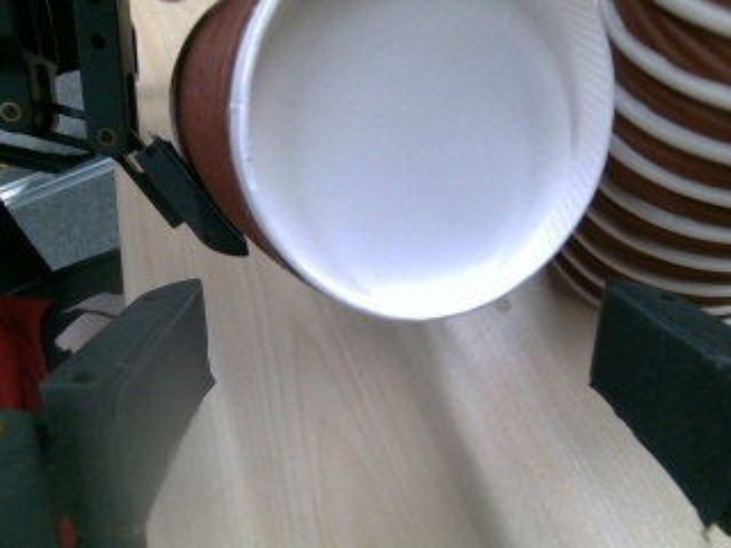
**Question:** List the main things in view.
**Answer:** A paper cup, a stack of cups, dark gripper parts, a wooden surface and something red

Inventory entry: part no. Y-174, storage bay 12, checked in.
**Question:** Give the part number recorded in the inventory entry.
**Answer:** Y-174

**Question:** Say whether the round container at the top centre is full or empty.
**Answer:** It looks empty, with only its plain white inside showing.

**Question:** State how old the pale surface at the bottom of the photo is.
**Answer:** I can't tell how old the surface is from the photo.

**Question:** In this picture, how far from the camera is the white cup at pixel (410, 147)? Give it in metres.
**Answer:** about 0.066 m

